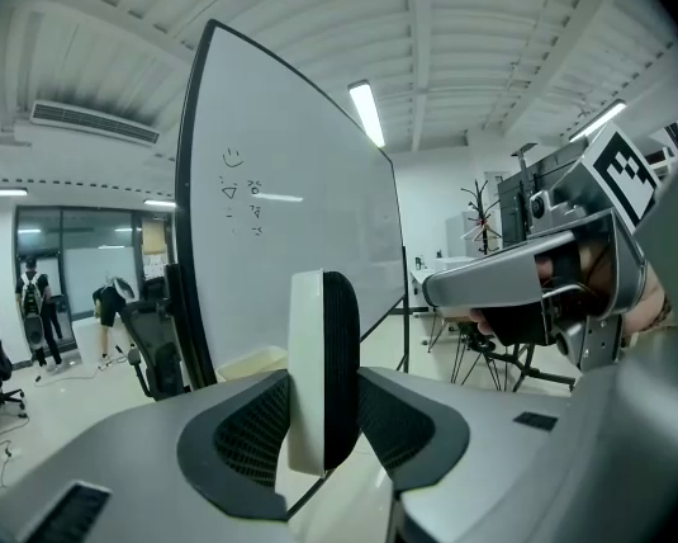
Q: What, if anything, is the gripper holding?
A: It is holding a white and black block that looks like a whiteboard eraser.
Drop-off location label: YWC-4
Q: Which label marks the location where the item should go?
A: YWC-4
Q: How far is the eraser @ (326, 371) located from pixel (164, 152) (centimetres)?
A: 359.6
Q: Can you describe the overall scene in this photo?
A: This is a wide-angle view of a bright, white-walled office or lab, with a large whiteboard standing in front of the gripper. There are desks, office chairs and a coat rack around the room, and two people are in the background on the left. Another gripper-like device with a black-and-white square marker is on the right.
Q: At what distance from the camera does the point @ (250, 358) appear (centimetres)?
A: 29.0
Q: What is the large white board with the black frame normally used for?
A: Writing and drawing with markers
